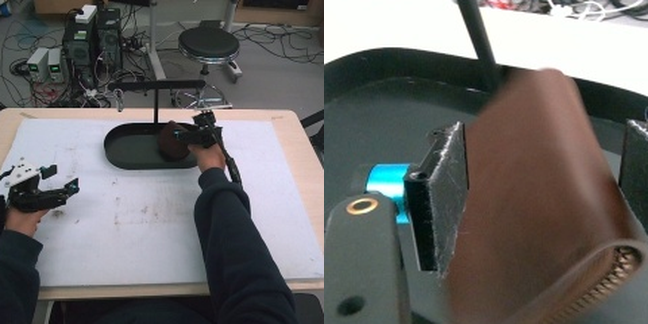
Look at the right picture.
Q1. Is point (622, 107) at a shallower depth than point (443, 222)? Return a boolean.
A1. false

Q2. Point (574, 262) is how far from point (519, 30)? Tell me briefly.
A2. roughly 22.4cm

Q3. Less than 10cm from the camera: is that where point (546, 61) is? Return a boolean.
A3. false

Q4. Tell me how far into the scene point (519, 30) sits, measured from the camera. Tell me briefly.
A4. I'd say 26.8cm.

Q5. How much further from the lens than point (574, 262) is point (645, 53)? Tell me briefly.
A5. My estimate is 12.6cm.

